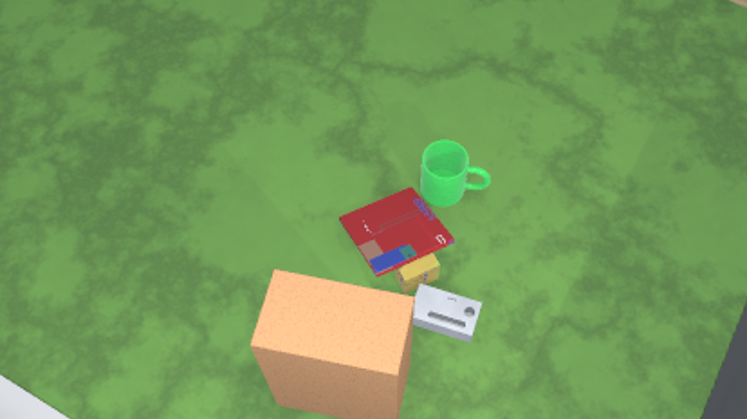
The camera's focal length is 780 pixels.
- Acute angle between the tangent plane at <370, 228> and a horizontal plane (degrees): 22
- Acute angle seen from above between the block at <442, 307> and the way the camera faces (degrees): 69
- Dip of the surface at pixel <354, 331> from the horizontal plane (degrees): 0
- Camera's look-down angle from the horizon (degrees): 61
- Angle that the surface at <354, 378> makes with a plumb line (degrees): 0
